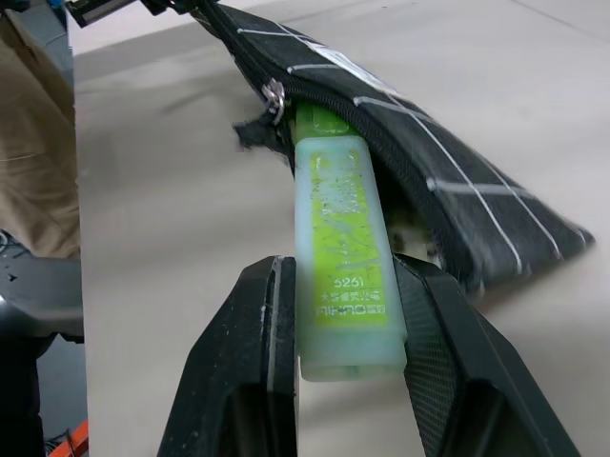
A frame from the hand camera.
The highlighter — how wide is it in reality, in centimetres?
2.3
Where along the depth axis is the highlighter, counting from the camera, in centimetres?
9.1
